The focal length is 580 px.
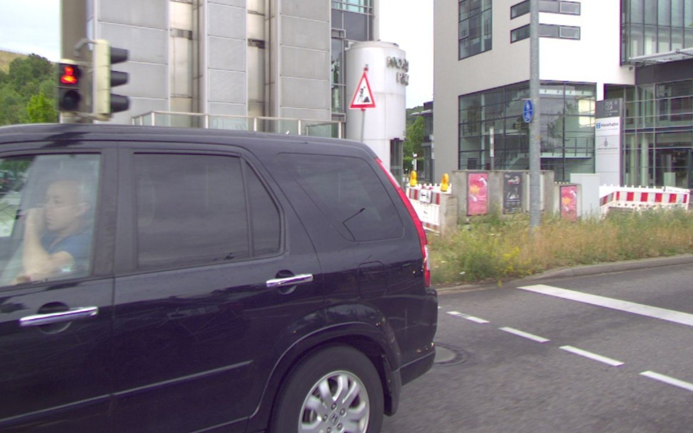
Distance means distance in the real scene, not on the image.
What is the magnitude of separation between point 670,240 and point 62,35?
35.6ft

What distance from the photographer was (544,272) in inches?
350

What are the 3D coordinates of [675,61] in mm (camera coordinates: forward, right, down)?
(42993, 23366, -10743)

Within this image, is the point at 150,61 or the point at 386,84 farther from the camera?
the point at 386,84

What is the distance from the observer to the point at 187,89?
20.9m

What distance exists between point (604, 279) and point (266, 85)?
16326mm

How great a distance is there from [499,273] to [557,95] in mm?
37649

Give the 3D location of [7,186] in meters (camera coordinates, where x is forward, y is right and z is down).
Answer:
(1.90, -1.18, -0.10)

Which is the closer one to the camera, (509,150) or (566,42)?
(566,42)

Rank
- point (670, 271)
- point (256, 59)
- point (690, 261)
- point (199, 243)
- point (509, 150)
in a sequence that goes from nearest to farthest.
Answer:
point (199, 243) → point (670, 271) → point (690, 261) → point (256, 59) → point (509, 150)

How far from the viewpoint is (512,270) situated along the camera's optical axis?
8.76m

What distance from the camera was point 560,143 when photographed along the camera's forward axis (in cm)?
4710

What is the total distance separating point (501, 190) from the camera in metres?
13.0

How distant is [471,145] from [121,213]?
50.6 meters

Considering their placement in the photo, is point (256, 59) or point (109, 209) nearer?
point (109, 209)

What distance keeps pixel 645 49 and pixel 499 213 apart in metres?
40.8

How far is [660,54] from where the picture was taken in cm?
4298

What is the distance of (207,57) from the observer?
1984 cm

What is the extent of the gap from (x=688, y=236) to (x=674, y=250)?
34.4 inches

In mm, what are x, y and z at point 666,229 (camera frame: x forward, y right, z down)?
(12255, 6354, 222)

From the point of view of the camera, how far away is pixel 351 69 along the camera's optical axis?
25060 millimetres

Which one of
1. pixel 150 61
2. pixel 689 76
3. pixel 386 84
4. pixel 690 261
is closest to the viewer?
pixel 690 261

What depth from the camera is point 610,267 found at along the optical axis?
967cm
